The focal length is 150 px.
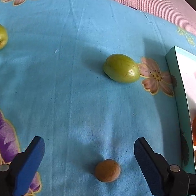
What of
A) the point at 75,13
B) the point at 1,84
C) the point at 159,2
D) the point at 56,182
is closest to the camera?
the point at 56,182

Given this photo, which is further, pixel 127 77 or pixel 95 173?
pixel 127 77

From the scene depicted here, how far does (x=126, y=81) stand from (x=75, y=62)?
0.242 feet

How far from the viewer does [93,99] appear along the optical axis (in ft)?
0.580

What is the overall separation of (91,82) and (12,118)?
0.106 meters

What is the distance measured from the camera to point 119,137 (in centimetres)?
16.8

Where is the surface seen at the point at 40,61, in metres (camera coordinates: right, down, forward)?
(-0.075, -0.048, 0.177)

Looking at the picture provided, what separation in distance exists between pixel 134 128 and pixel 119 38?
15.6 centimetres

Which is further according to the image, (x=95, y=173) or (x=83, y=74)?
(x=83, y=74)

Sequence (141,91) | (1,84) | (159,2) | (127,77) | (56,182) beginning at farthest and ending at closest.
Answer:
(159,2)
(141,91)
(127,77)
(1,84)
(56,182)

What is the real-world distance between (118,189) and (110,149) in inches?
1.96

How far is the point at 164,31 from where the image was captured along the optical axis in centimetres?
30.6

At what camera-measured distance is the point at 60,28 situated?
209mm

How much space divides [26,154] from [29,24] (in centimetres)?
20.3

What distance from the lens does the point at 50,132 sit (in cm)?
14.5

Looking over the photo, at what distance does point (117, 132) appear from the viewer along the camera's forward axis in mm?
169

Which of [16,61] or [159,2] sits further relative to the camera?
[159,2]

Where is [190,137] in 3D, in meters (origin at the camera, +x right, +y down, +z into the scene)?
(0.132, 0.054, 0.170)

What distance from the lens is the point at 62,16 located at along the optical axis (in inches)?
8.71

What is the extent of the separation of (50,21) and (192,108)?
0.964ft

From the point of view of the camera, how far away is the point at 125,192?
143 mm

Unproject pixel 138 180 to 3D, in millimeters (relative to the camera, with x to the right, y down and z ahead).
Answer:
(51, 100, 152)

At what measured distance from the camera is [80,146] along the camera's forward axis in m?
0.149
